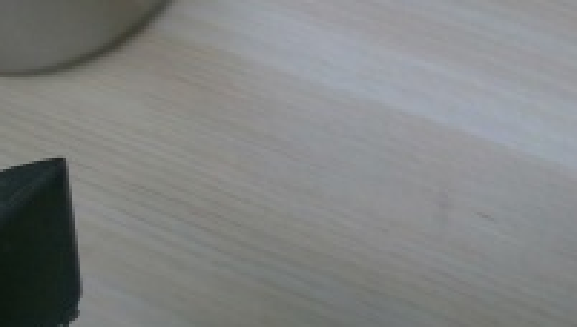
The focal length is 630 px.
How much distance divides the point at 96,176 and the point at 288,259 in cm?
5.1

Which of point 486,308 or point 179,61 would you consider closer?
point 486,308

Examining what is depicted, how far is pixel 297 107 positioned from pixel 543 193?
6.1cm

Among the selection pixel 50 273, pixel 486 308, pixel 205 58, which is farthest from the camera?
pixel 205 58

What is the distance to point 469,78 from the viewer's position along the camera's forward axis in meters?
0.152

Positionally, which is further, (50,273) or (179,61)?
(179,61)

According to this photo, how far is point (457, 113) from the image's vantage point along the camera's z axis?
0.489 ft

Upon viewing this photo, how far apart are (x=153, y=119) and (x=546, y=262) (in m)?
0.098

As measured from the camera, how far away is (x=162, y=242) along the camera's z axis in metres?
0.144

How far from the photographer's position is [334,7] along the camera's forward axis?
164mm

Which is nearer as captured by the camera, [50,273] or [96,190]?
[50,273]

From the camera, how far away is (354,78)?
0.510ft

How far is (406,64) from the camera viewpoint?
15.6 cm

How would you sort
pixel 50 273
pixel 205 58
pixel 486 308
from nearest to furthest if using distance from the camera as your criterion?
1. pixel 50 273
2. pixel 486 308
3. pixel 205 58

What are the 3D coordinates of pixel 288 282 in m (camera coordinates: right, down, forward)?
(0.000, 0.026, 0.138)

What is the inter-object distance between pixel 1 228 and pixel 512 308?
10.2cm

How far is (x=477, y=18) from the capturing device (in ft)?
0.521

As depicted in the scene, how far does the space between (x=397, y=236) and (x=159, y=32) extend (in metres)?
0.082

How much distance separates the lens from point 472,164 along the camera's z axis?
144mm

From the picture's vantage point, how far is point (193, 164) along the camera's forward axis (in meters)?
0.151

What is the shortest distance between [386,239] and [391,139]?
25 mm

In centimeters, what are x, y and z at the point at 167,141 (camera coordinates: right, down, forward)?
(-2.9, -0.5, 15.4)

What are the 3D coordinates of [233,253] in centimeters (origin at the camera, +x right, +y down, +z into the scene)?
(-1.2, 2.0, 14.2)
